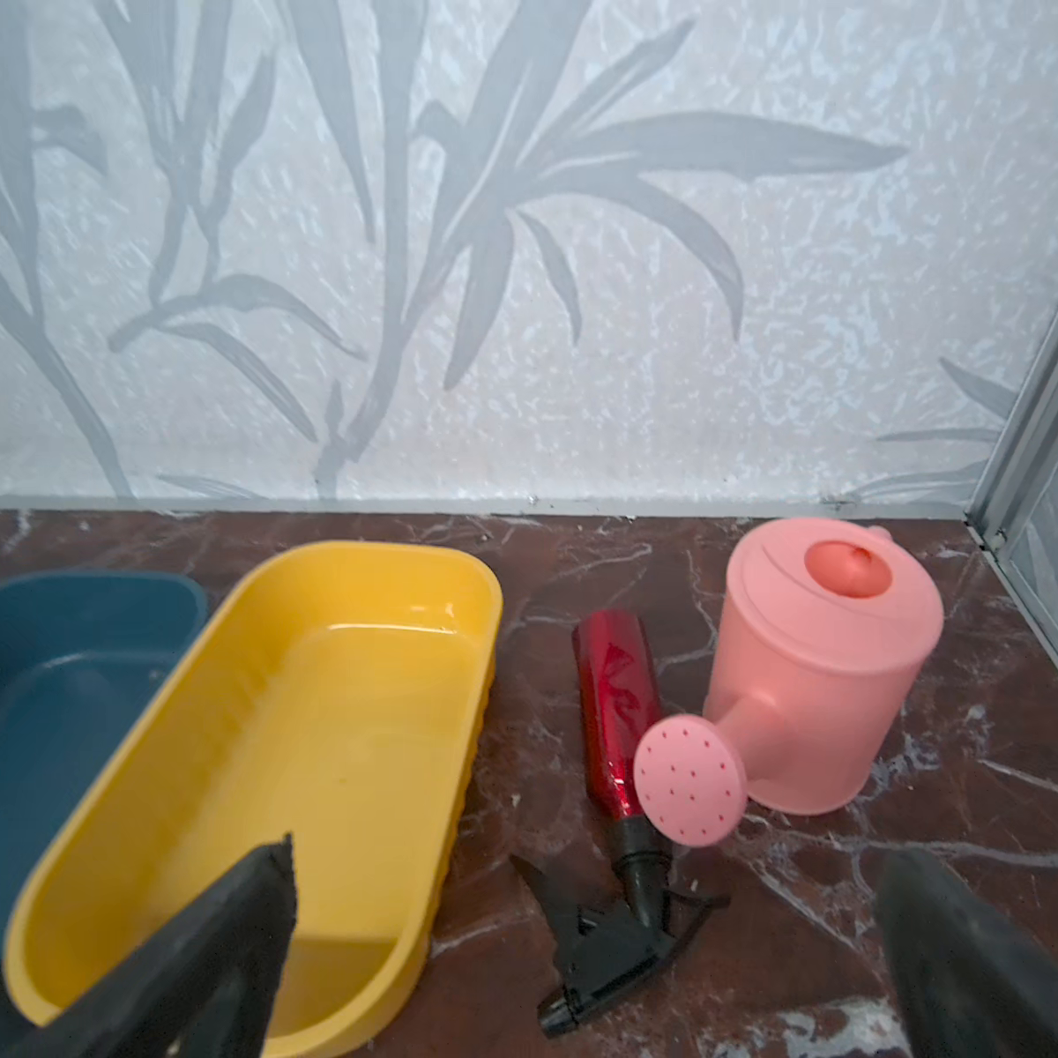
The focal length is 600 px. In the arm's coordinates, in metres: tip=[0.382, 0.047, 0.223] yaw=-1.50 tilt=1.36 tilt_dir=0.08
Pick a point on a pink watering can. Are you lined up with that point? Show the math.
Pink watering can: pixel (822, 659)
Going straight down, the gripper lands: below the image
Gap right in the image ~ 0.100 m
Gap up in the image ~ 0.119 m
Image right, in the arm's axes = (cos(yaw), sin(yaw)) = (cos(-1.50), sin(-1.50)) = (0.071, -0.997)
Image up, in the arm's axes = (-sin(yaw), cos(yaw)) = (0.997, 0.071)
Move = gap right * image right + gap up * image up = 0.100 * (0.071, -0.997) + 0.119 * (0.997, 0.071) = (0.126, -0.091) m
Target = tip + move = (0.382, 0.047) + (0.126, -0.091) = (0.508, -0.044) m
Distance to move = sqrt(0.126**2 + (-0.091)**2) = 0.155 m
Lined up (within 0.02 m)? 0.155 >= 0.02, so no
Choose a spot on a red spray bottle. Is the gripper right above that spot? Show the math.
Red spray bottle: pixel (614, 715)
Going straight down, the gripper lands: below the image
Gap right in the image ~ 0.016 m
Gap up in the image ~ 0.149 m
Image right, in the arm's axes = (cos(yaw), sin(yaw)) = (cos(-1.50), sin(-1.50)) = (0.071, -0.997)
Image up, in the arm's axes = (-sin(yaw), cos(yaw)) = (0.997, 0.071)
Move = gap right * image right + gap up * image up = 0.016 * (0.071, -0.997) + 0.149 * (0.997, 0.071) = (0.150, -0.005) m
Target = tip + move = (0.382, 0.047) + (0.150, -0.005) = (0.532, 0.042) m
Distance to move = sqrt(0.150**2 + (-0.005)**2) = 0.150 m
Lined up (within 0.02 m)? 0.150 >= 0.02, so no
